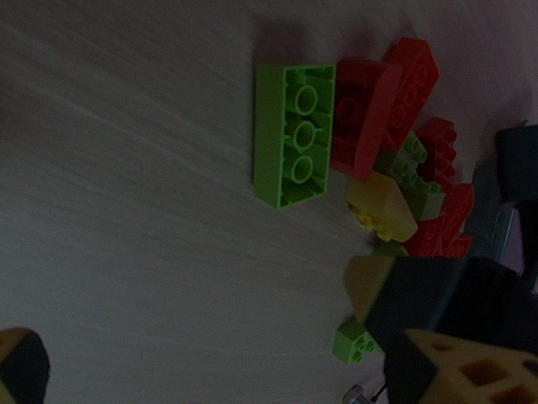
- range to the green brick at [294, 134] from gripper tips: 4 inches.
